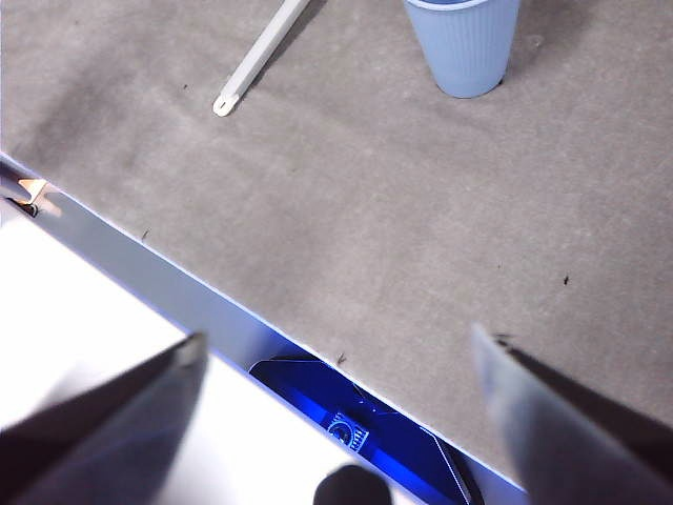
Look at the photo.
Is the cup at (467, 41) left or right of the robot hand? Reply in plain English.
In this image, the cup at (467, 41) sits on the gripper's right.
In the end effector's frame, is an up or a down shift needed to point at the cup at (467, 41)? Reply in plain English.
In the tool frame, the vertical direction toward the cup at (467, 41) is up.
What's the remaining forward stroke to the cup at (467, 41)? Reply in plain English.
In the pointing direction, the distance still to close between the jaws and the cup at (467, 41) is 22 centimeters.
